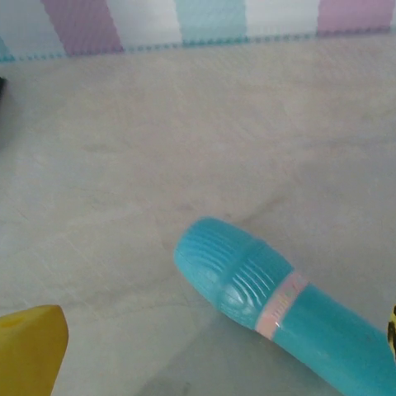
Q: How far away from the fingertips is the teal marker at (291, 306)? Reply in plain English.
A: Right now, the teal marker at (291, 306) is 6.7 cm from the gripper tips.
